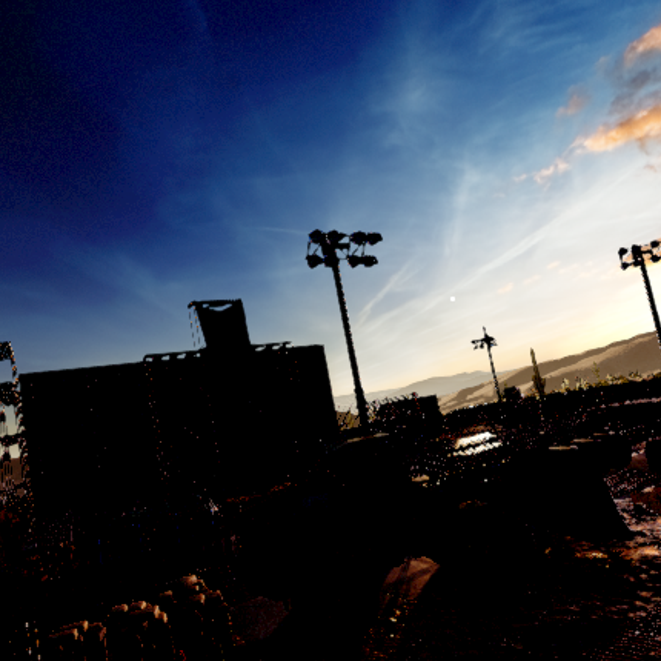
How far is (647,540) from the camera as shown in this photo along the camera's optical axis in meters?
13.0

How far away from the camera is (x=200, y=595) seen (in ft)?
38.1

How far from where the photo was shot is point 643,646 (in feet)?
26.6

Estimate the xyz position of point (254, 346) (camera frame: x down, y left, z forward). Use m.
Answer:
(1.45, 6.32, 41.62)

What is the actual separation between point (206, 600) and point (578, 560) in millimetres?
9411

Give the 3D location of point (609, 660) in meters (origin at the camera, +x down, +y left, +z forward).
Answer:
(5.68, -4.81, 7.94)

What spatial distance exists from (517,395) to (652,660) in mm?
54017

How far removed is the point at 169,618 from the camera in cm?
1175

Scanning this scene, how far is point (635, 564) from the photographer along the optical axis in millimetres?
11060

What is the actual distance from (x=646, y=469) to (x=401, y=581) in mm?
14494

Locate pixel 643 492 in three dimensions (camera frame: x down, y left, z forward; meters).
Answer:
(6.12, -11.80, 17.72)

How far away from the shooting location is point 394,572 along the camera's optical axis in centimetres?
1436

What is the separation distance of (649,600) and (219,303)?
122 feet

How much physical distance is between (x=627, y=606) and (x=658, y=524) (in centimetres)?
570

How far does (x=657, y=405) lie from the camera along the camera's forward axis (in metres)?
51.5

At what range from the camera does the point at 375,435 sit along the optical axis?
12.8 meters

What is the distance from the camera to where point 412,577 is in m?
13.7
